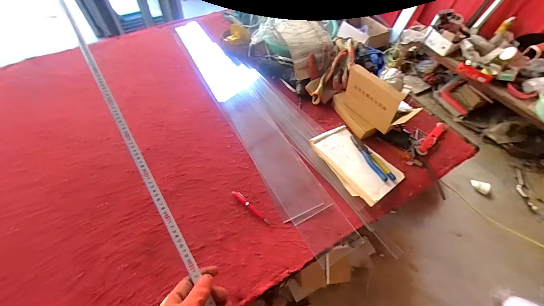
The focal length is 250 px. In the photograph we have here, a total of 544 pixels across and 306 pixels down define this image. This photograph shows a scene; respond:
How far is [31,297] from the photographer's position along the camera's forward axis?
57.5 centimetres

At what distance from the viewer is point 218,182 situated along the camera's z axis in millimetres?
746

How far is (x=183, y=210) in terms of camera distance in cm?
67.7

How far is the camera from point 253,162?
2.586 ft

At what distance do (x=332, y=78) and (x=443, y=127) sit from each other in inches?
16.38

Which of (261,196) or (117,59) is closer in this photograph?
(261,196)

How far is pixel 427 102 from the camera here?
2243 mm

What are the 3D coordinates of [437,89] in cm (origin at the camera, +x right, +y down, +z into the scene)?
(145.4, -55.8, 221.3)

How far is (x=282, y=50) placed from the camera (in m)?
1.052

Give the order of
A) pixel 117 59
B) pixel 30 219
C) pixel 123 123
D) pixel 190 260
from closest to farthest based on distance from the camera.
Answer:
pixel 190 260 < pixel 123 123 < pixel 30 219 < pixel 117 59

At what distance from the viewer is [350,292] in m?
1.294

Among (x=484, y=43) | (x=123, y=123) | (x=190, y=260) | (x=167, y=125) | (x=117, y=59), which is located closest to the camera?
(x=190, y=260)

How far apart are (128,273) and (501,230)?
2.077 metres

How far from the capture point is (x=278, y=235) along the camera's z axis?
65.8 centimetres

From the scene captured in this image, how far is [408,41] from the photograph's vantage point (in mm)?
2104

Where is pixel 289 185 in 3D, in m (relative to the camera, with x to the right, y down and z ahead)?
(0.052, 0.095, 0.742)

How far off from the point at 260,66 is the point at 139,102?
0.487m

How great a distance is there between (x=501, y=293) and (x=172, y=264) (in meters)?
1.650

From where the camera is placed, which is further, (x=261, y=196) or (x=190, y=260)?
(x=261, y=196)

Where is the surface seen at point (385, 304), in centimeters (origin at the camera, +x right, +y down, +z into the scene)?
(57.4, 76.6, 127.2)

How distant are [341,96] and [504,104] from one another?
170.4 centimetres

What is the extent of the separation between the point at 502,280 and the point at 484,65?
1460mm

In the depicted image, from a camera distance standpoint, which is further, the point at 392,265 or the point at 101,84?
the point at 392,265
